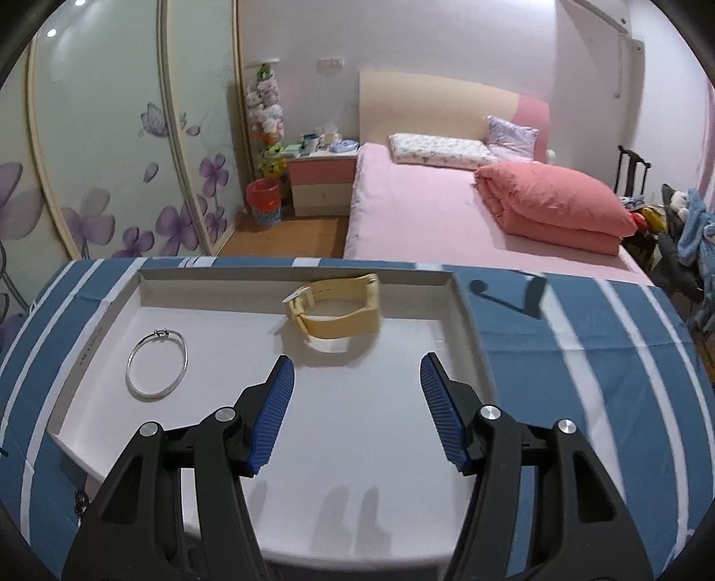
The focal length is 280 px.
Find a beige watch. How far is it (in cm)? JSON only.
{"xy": [361, 321], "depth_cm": 19.2}
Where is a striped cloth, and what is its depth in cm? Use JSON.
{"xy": [544, 359], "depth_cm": 19.0}
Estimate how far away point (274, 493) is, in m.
0.124
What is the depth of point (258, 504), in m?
0.117
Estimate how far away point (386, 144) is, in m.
1.765
